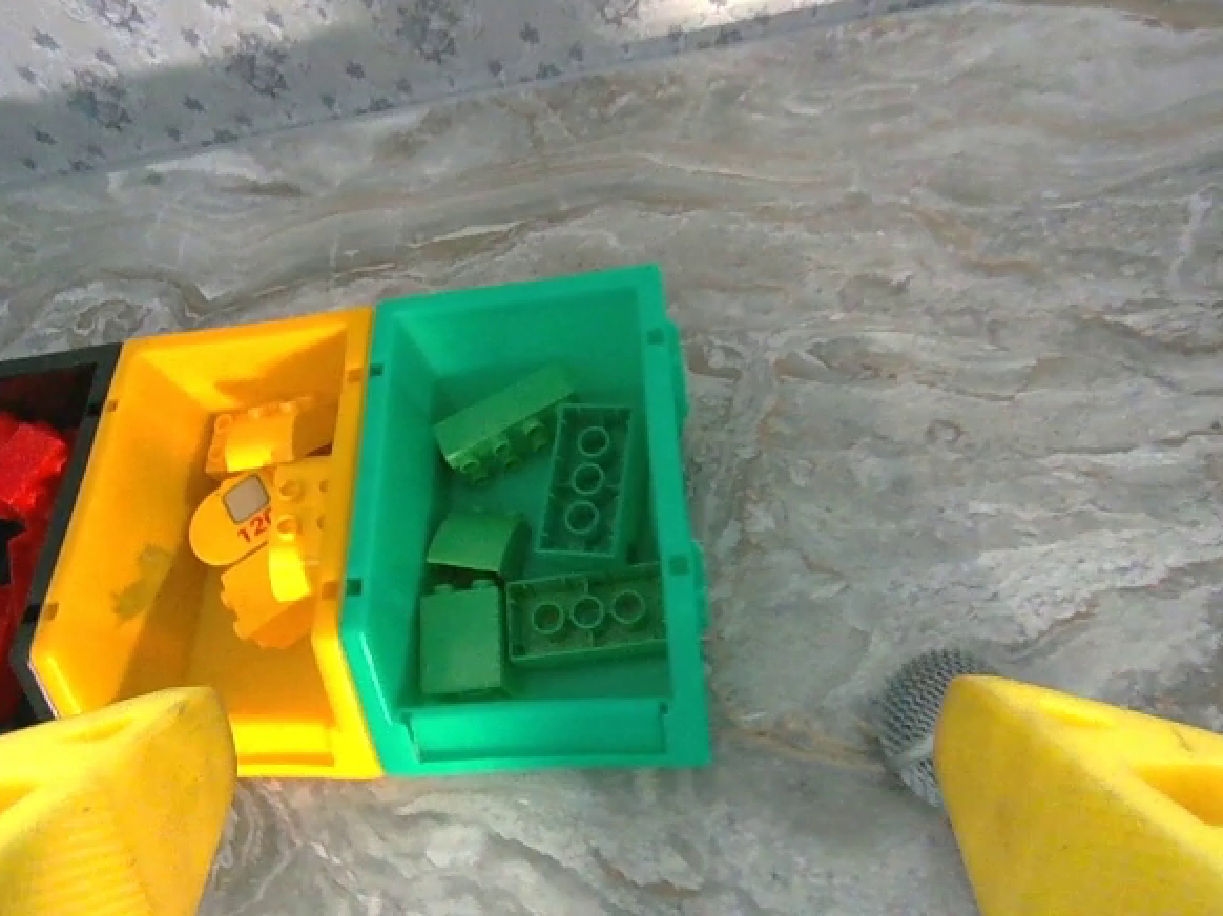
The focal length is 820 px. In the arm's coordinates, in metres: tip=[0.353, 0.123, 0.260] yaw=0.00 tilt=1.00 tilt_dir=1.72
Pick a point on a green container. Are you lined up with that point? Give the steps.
Green container: at (450, 349)
Spot straight below the gripper: (734, 842)
Gap right in the image ≈ -0.096 m
Gap up in the image ≈ 0.189 m
Image right, in the arm's axes = (cos(yaw), sin(yaw)) = (cos(0.00), sin(0.00)) = (1.000, 0.000)
Image up, in the arm's axes = (-sin(yaw), cos(yaw)) = (0.000, 1.000)
Move = gap right × image right + gap up × image up = -0.096 × (1.000, 0.000) + 0.189 × (0.000, 1.000) = (-0.096, 0.189) m
New position = tip + move = (0.353, 0.123) + (-0.096, 0.189) = (0.257, 0.312) m
Distance to move = √((-0.096)² + 0.189²) = 0.212 m
Lined up (within 0.02 m)? 0.212 ≥ 0.02, so no
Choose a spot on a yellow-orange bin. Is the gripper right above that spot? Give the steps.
Yellow-orange bin: at (137, 622)
Spot straight below the gripper: (734, 842)
Gap right in the image ≈ -0.233 m
Gap up in the image ≈ 0.084 m
Image right, in the arm's axes = (cos(yaw), sin(yaw)) = (cos(0.00), sin(0.00)) = (1.000, 0.000)
Image up, in the arm's axes = (-sin(yaw), cos(yaw)) = (0.000, 1.000)
Move = gap right × image right + gap up × image up = -0.233 × (1.000, 0.000) + 0.084 × (0.000, 1.000) = (-0.233, 0.084) m
New position = tip + move = (0.353, 0.123) + (-0.233, 0.084) = (0.120, 0.207) m
Distance to move = √((-0.233)² + 0.084²) = 0.248 m
Lined up (within 0.02 m)? 0.248 ≥ 0.02, so no
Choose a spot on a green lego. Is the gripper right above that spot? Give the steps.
Green lego: at (486, 438)
Spot straight below the gripper: (734, 842)
Gap right in the image ≈ -0.086 m
Gap up in the image ≈ 0.155 m
Image right, in the arm's axes = (cos(yaw), sin(yaw)) = (cos(0.00), sin(0.00)) = (1.000, 0.000)
Image up, in the arm's axes = (-sin(yaw), cos(yaw)) = (0.000, 1.000)
Move = gap right × image right + gap up × image up = -0.086 × (1.000, 0.000) + 0.155 × (0.000, 1.000) = (-0.086, 0.155) m
New position = tip + move = (0.353, 0.123) + (-0.086, 0.155) = (0.267, 0.278) m
Distance to move = √((-0.086)² + 0.155²) = 0.177 m
Lined up (within 0.02 m)? 0.177 ≥ 0.02, so no
